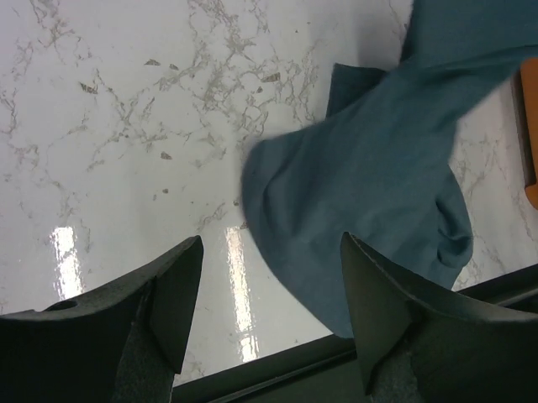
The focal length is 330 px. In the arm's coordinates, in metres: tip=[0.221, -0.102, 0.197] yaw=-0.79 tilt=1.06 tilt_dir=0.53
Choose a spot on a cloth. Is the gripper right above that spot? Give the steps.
Cloth: at (366, 174)
Where the gripper would land: (194, 244)
Error right in the image ≈ 0.159 m
Error up in the image ≈ 0.071 m
Image right, in the arm's axes = (cos(yaw), sin(yaw)) = (cos(-0.79), sin(-0.79)) = (0.704, -0.710)
Image up, in the arm's axes = (-sin(yaw), cos(yaw)) = (0.710, 0.704)
Move = error right · image right + error up · image up = 0.159 · (0.704, -0.710) + 0.071 · (0.710, 0.704) = (0.162, -0.063) m
New position = tip + move = (0.221, -0.102) + (0.162, -0.063) = (0.383, -0.165) m
Length of the move = √(0.162² + (-0.063)²) = 0.174 m
Lined up (within 0.02 m)? 0.174 ≥ 0.02, so no
